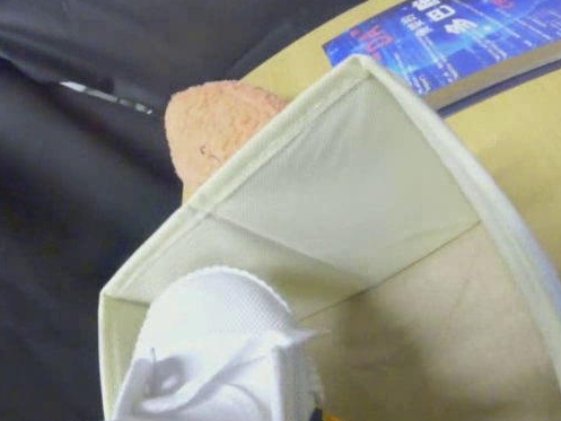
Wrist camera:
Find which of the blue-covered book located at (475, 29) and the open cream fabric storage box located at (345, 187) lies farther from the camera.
the blue-covered book

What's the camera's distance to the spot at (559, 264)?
176 millimetres

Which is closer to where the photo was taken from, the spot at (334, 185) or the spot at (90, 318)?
the spot at (334, 185)

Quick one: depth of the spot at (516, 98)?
241 millimetres

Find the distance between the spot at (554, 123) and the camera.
212 millimetres

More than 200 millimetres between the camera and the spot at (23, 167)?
yes

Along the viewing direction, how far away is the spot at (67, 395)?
406 millimetres

